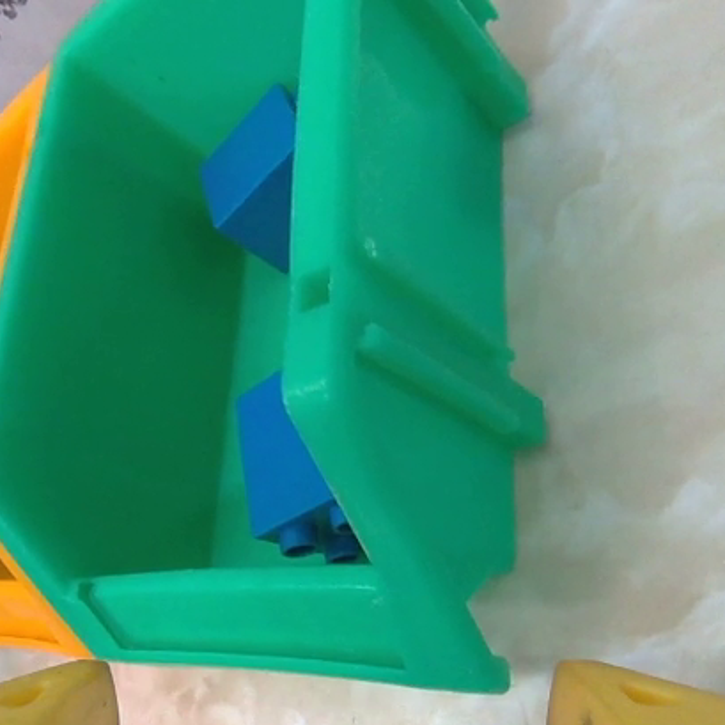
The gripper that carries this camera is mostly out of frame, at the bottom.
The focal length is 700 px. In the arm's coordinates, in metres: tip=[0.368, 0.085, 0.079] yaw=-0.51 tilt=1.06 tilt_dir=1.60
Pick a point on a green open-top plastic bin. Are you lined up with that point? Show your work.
Green open-top plastic bin: at (419, 355)
Where the gripper would land if lowered straight down: (484, 701)
Offset right in the picture ≈ 0.012 m (measured parallel to the ground, though from here the point appears left of the landing spot)
Offset up in the picture ≈ 0.050 m
Picture right, in the arm's axes = (cos(yaw), sin(yaw)) = (cos(-0.51), sin(-0.51)) = (0.873, -0.488)
Picture up, in the arm's axes = (-sin(yaw), cos(yaw)) = (0.488, 0.873)
Move = offset right × picture right + offset up × picture up = 0.012 × (0.873, -0.488) + 0.050 × (0.488, 0.873) = (0.035, 0.038) m
New position = tip + move = (0.368, 0.085) + (0.035, 0.038) = (0.403, 0.123) m
Distance to move = √(0.035² + 0.038²) = 0.052 m
Lined up (within 0.02 m)? 0.052 ≥ 0.02, so no
